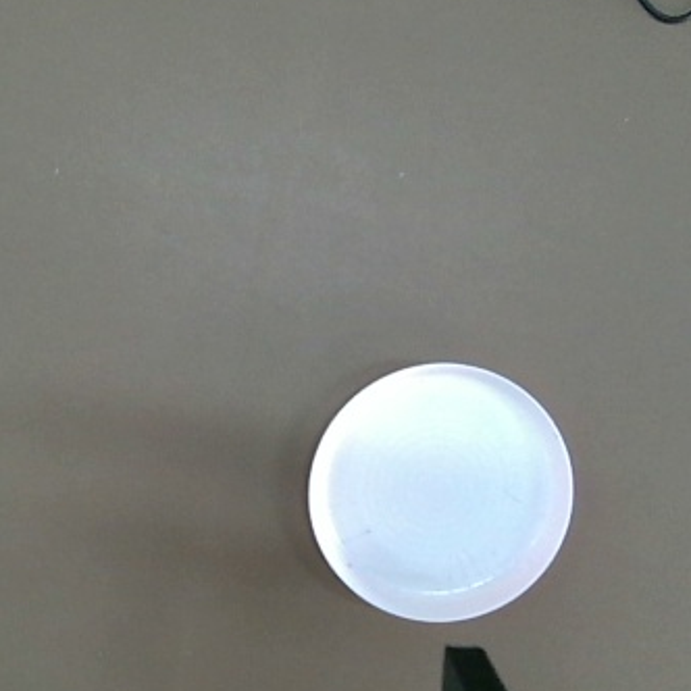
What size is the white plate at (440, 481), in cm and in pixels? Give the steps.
Real size ≈ 18.5 cm
Edges: (309, 493), (571, 493)
Size in the image = 571 − 309 = 262 px
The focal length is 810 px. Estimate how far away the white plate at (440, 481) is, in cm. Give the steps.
Depth = focal length × real size ÷ size in the image = 810 × 18.5 ÷ 262 = 57.2 cm
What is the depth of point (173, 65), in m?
0.557
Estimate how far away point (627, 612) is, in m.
0.589
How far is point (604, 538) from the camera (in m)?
0.584
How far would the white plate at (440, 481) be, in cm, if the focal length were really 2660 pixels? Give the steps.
Depth = focal length × real size ÷ size in the image = 2660 × 18.5 ÷ 262 = 187.8 cm
